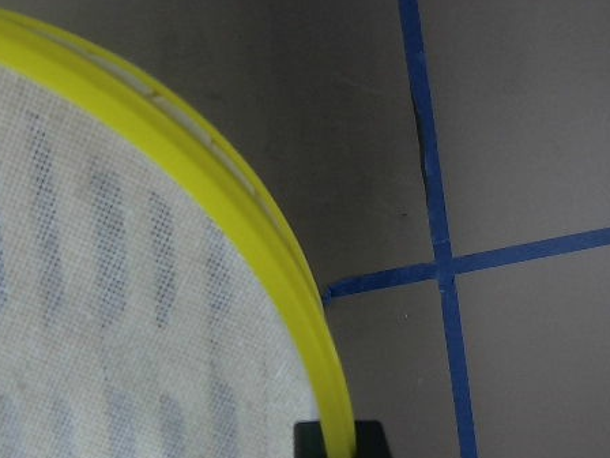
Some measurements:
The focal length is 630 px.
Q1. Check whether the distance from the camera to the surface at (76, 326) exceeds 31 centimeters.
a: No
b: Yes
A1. a

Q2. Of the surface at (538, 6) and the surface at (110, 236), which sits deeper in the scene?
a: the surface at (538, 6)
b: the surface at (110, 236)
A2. a

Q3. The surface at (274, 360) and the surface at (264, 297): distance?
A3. 1.7 centimeters.

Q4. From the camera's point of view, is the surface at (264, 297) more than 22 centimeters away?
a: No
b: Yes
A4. a

